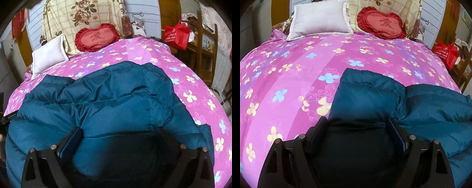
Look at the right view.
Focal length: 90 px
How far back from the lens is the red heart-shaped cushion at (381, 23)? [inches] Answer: ~23.3 inches
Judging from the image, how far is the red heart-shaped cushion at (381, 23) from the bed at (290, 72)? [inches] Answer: ~30.4 inches
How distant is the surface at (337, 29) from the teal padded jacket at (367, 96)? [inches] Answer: ~21.6 inches
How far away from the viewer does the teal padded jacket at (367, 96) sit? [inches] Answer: ~5.4 inches
